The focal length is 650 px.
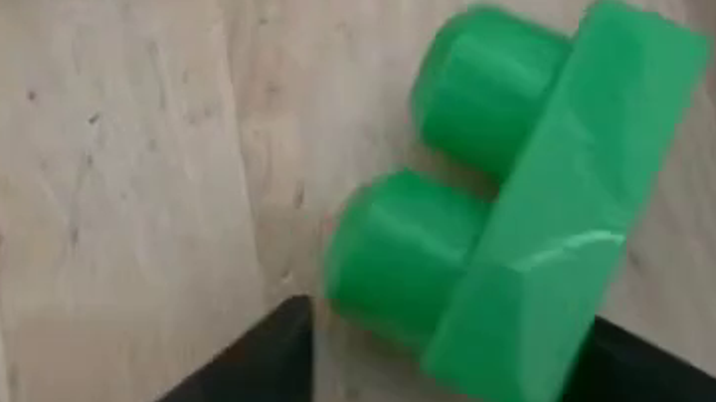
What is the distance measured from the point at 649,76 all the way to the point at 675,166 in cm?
4.3

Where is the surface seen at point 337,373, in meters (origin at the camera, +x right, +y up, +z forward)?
(-0.004, -0.030, 0.112)

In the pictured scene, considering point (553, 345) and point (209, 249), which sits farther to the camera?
point (209, 249)

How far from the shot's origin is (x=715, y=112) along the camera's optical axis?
124mm

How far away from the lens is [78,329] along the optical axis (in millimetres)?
113

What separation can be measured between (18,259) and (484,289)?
0.083m

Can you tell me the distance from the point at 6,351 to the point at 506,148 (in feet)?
0.299

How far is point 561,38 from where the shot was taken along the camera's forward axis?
95 mm

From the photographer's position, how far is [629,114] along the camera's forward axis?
8.5cm

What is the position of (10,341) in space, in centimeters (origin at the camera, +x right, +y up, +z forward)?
(-6.0, -2.4, 11.2)

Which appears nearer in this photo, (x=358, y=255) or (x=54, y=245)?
(x=358, y=255)

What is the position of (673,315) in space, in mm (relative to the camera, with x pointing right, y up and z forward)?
(58, -21, 116)

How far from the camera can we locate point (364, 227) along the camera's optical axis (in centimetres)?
9.0

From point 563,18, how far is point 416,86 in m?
0.043

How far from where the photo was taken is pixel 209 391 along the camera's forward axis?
7.2cm

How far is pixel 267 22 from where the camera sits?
0.411 ft

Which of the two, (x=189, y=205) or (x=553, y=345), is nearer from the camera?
(x=553, y=345)

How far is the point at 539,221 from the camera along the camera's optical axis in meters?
0.084

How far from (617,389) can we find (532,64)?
0.149 feet

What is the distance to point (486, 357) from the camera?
3.27 inches

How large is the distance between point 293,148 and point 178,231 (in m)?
0.026
